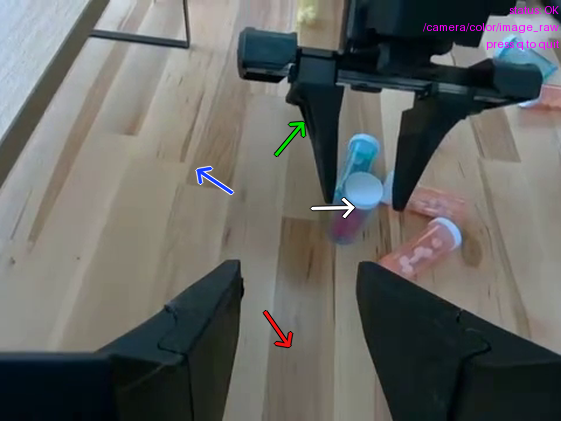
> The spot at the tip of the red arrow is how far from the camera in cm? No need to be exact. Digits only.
26
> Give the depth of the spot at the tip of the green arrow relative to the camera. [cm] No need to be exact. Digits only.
36
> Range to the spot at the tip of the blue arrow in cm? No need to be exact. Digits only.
32
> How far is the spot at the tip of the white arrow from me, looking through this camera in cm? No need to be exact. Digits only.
26
